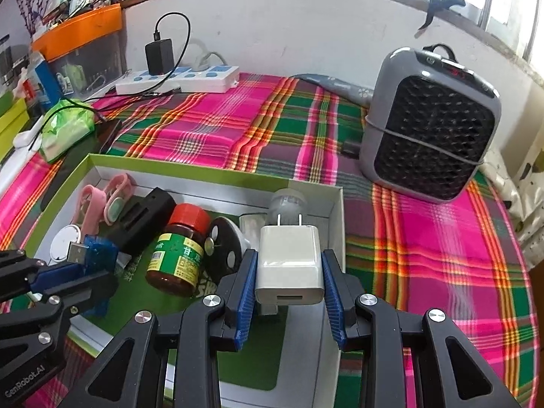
- Teleop here, how wide is the white charger located at <289, 260> so I can set the jaws? I need it in mm.
- About 31 millimetres
- Which is closest to the camera between the plaid cloth located at <453, 257> and the white charger located at <289, 260>?
- The white charger
- Estimate the distance that separates the white charger located at <289, 260> and the plaid cloth located at <453, 257>. I need it in mm.
- About 159 millimetres
